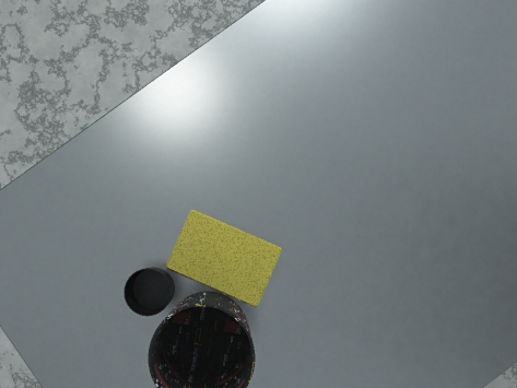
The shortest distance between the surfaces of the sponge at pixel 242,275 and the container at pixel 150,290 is 5 millimetres.
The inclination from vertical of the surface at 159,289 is 90 deg.
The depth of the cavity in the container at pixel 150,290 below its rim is 43 millimetres.
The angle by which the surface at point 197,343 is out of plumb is 90 deg.
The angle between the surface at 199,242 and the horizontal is 0 deg.
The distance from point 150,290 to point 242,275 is 111 millimetres.
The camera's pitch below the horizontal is 84 deg.
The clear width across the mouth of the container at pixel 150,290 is 50 millimetres.
